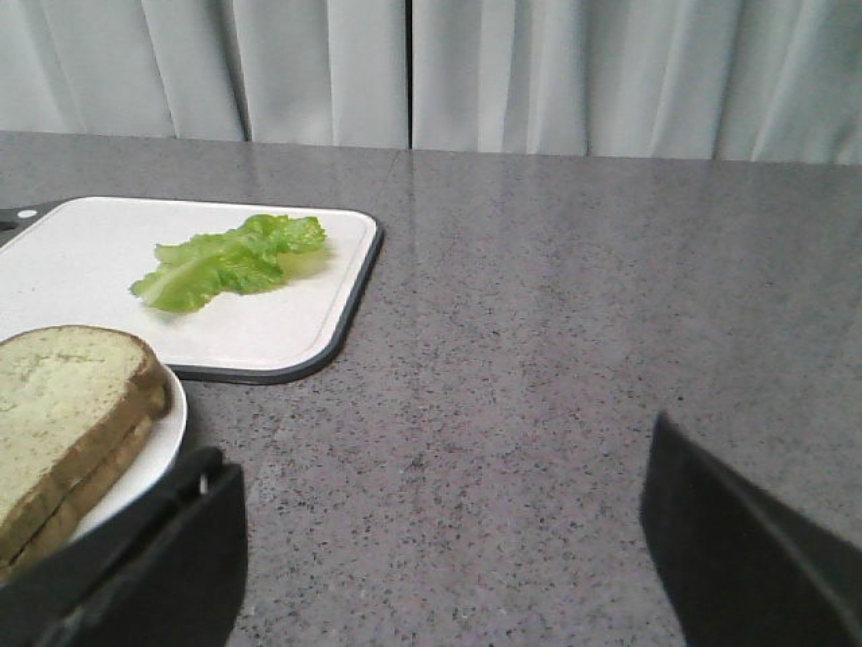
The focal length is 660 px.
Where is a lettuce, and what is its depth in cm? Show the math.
Pixel: (228, 262)
Edge pixels: (133, 293), (324, 233)
Span in pixels = √((324 - 133)² + (293 - 233)²) = 200 px
Physical span ≈ 14.8 cm
Distance from the camera = focal length × physical span / span in pixels = 660 × 14.8 / 200 = 48.8 cm
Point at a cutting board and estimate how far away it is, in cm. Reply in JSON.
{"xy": [81, 271], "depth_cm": 52.5}
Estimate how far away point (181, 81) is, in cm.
75.4
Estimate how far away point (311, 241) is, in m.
0.523
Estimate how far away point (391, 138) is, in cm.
76.9
